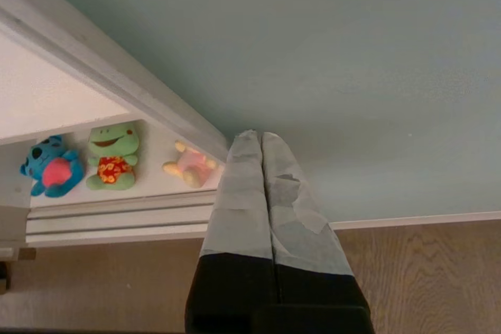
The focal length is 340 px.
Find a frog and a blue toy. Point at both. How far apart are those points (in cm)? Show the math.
Frog: pixel (113, 139), depth ≈ 83.7 cm
Blue toy: pixel (53, 166), depth ≈ 87.5 cm
Gap in the image plane ≈ 18.4 cm
Depth gap = 87.5 − 83.7 = 3.8 cm
Total distance = √(gap in the image plane² + depth gap²) = √(18.4² + 3.8²) = 18.8 cm
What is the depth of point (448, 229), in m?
0.722
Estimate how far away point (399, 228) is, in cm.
74.8
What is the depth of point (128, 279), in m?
0.912
